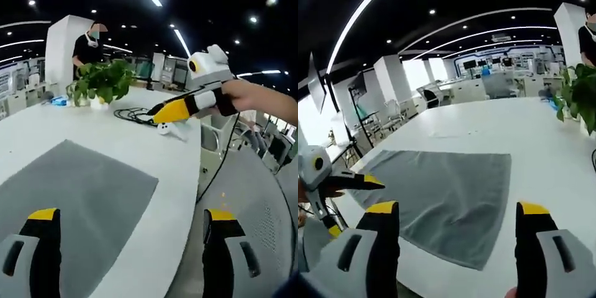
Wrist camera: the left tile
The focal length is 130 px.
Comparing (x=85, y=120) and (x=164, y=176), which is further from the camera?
(x=85, y=120)

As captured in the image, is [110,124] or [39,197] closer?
[39,197]

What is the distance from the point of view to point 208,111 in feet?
0.74

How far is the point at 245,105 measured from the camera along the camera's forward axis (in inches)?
7.14

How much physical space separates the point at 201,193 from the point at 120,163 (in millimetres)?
236

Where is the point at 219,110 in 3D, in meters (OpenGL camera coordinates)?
(0.136, 0.074, -0.218)

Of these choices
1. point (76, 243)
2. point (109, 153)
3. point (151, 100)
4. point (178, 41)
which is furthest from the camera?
point (178, 41)

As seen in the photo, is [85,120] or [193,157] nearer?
[193,157]

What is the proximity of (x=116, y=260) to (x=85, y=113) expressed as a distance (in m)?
0.65

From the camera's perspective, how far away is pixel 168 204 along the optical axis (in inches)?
10.52

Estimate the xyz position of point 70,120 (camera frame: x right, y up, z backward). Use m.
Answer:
(-0.364, 0.139, -0.533)

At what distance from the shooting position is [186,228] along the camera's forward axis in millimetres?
220

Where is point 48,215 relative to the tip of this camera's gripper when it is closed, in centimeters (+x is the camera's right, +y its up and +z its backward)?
(-5.9, 0.4, 5.7)

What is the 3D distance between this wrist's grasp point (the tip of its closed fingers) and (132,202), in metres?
0.15

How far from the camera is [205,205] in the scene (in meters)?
0.27

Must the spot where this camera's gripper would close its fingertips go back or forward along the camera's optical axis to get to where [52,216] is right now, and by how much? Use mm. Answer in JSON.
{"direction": "back", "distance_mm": 57}

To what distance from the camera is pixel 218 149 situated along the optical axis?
1.13 meters

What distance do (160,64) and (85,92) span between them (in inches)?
242.69

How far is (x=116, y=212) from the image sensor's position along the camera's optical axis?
0.747ft

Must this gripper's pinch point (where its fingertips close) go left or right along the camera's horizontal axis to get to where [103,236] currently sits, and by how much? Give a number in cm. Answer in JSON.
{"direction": "left", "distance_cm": 6.3}

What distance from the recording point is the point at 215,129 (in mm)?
1005

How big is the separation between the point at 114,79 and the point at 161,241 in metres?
0.66

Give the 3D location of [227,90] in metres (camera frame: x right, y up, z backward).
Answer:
(0.136, 0.100, -0.182)

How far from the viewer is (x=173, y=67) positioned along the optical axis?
550.4 centimetres

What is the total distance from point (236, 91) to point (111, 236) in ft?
1.09

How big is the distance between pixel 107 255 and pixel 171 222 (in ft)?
0.45

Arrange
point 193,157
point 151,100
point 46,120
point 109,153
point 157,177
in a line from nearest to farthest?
point 157,177, point 109,153, point 193,157, point 46,120, point 151,100
